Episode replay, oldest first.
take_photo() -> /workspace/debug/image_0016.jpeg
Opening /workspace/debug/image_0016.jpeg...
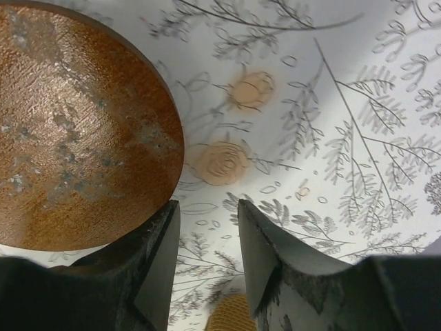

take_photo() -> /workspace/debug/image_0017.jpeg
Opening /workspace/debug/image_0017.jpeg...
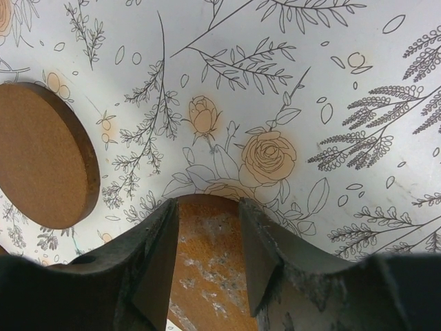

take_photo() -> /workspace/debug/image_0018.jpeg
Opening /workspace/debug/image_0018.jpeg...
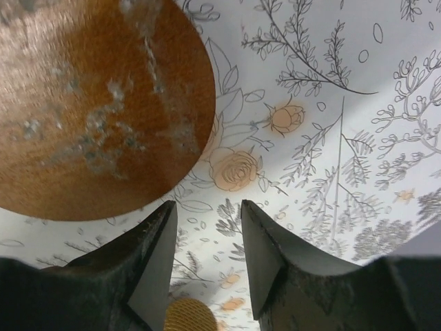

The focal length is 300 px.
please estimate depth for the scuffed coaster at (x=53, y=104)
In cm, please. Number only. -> 10.6
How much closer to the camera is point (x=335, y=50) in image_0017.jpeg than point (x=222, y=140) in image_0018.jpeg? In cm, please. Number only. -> 3.1
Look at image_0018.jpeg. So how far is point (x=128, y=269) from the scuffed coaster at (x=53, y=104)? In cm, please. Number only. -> 7.3
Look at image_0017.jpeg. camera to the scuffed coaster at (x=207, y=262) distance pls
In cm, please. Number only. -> 17.4
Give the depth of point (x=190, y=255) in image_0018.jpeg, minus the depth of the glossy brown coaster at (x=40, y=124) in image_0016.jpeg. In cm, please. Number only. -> 9.0
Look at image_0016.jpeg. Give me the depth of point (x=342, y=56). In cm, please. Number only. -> 13.5
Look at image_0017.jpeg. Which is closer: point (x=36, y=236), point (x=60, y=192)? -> point (x=60, y=192)
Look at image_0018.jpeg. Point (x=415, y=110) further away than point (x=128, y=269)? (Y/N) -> Y.
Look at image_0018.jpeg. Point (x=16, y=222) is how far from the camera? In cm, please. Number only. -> 14.2
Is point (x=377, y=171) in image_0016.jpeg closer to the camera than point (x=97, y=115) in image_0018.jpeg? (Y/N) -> N.
